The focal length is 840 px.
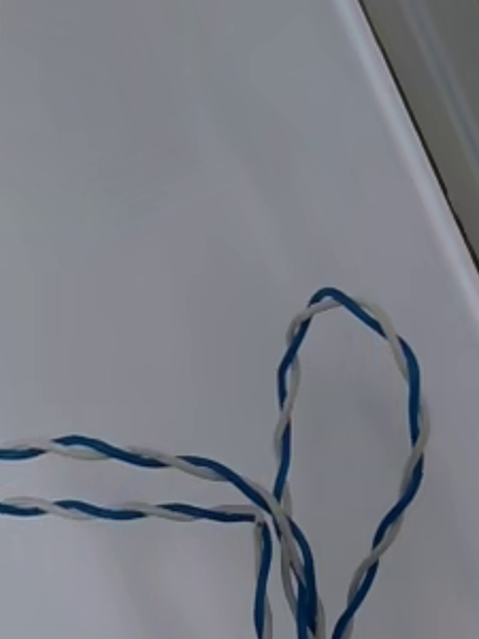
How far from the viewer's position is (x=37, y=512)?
149mm

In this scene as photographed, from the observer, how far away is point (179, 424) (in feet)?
0.469

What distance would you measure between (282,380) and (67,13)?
2.52 inches

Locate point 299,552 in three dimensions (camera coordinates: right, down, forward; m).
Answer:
(0.010, 0.041, 0.146)

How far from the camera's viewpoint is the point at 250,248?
13.6 centimetres

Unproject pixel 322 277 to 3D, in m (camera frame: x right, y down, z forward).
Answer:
(0.013, -0.006, 0.136)

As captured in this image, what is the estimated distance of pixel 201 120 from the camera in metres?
0.132

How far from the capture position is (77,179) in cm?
13.6

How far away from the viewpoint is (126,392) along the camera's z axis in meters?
0.143

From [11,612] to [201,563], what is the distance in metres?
0.037

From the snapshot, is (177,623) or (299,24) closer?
(299,24)

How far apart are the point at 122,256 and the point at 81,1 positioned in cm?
3.8

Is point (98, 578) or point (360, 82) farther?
point (98, 578)

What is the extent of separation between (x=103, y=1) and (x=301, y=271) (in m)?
0.049

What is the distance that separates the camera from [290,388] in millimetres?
139

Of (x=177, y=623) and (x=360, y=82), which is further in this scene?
(x=177, y=623)

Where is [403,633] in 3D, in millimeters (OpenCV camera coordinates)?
(30, 57, 147)

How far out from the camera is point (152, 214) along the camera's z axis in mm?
136

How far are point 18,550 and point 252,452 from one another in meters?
0.046

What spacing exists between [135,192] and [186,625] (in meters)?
0.077

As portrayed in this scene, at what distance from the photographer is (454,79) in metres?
0.120
